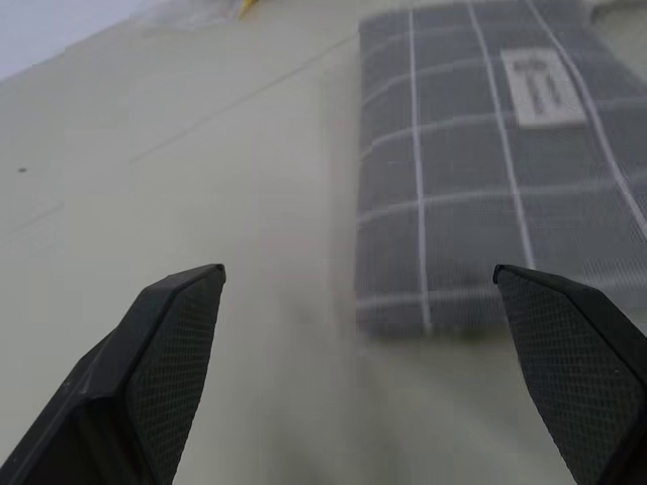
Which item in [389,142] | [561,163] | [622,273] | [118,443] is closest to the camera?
[118,443]

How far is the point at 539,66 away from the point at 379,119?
0.241 ft

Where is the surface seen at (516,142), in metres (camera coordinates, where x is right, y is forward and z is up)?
(0.075, 0.154, 0.039)

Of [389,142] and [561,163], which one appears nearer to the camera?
[561,163]

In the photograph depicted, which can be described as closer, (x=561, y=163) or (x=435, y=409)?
(x=435, y=409)

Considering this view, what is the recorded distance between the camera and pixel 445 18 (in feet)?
0.73

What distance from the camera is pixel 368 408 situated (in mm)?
123

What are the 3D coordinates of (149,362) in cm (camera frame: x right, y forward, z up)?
(-2.7, 6.2, -1.8)

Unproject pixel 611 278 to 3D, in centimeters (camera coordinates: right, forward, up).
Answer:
(8.3, 11.4, -1.0)

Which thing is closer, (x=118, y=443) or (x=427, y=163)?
(x=118, y=443)

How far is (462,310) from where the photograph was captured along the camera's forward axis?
0.12 m

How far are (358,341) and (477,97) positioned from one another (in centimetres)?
11.7

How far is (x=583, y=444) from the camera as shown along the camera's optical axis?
6.7 cm

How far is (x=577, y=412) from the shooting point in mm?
69

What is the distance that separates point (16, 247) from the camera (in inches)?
9.44

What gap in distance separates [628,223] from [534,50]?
4.13 inches

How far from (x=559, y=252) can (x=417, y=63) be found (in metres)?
0.12

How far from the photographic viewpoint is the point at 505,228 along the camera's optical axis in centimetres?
13.3

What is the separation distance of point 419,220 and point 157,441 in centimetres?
10.9

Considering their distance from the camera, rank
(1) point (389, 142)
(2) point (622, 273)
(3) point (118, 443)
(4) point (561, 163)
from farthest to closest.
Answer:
1. (1) point (389, 142)
2. (4) point (561, 163)
3. (2) point (622, 273)
4. (3) point (118, 443)

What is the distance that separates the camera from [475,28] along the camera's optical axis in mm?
209

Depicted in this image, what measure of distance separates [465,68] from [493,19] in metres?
0.05

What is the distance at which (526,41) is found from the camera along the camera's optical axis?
0.19 metres
